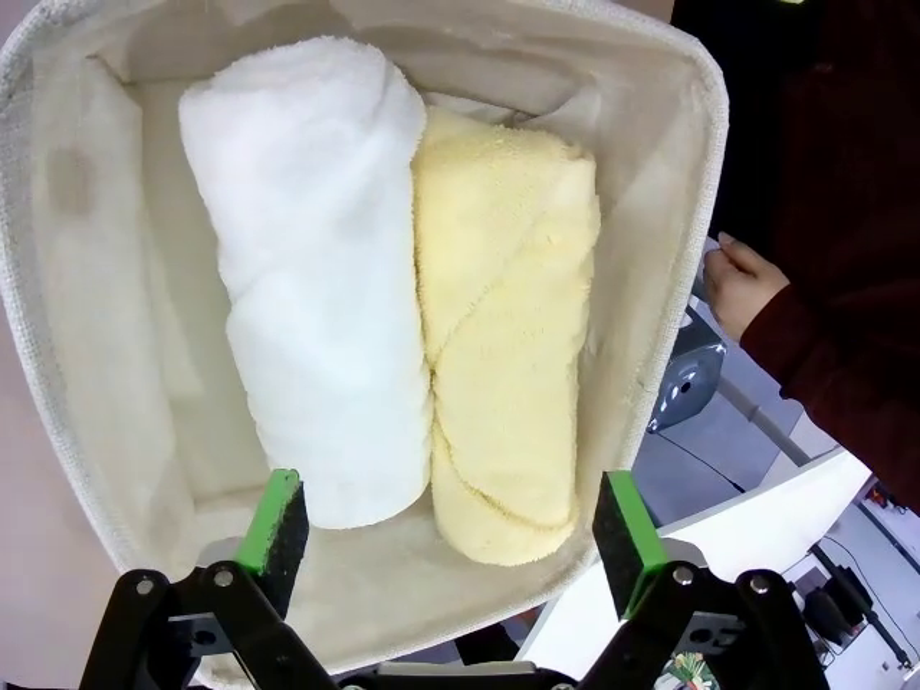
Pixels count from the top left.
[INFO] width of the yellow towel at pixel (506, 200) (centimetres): 6.6
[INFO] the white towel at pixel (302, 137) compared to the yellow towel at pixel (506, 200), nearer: white towel
